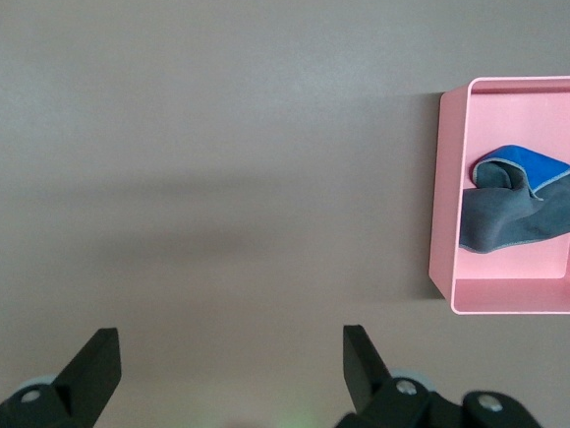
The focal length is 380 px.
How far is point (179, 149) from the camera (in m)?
0.60
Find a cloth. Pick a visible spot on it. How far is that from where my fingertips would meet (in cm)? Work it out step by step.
Where the fingertips would meet: pixel (232, 332), depth ≈ 16.4 cm
Cloth: pixel (518, 204), depth ≈ 54.9 cm
Ahead = object depth - fingertip depth = 54.9 - 16.4 = 38.5 cm
Right of the fingertips ≈ 39.1 cm
Down from the fingertips ≈ -4.4 cm
Total distance = √(ahead² + right² + down²) = √(38.5² + 39.1² + (-4.4)²) = 55.0 cm
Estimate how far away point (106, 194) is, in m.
0.62
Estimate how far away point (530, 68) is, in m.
0.56
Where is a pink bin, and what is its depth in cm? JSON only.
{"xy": [489, 113], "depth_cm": 57.6}
